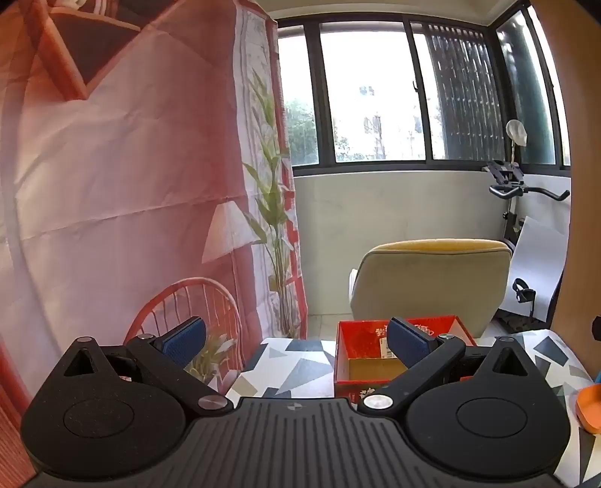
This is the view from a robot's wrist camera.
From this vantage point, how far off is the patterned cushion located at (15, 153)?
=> no patterned cushion in view
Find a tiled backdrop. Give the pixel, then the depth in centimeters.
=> no tiled backdrop visible
Point to a printed red backdrop, then give the depth in centimeters.
=> (113, 187), 36 cm
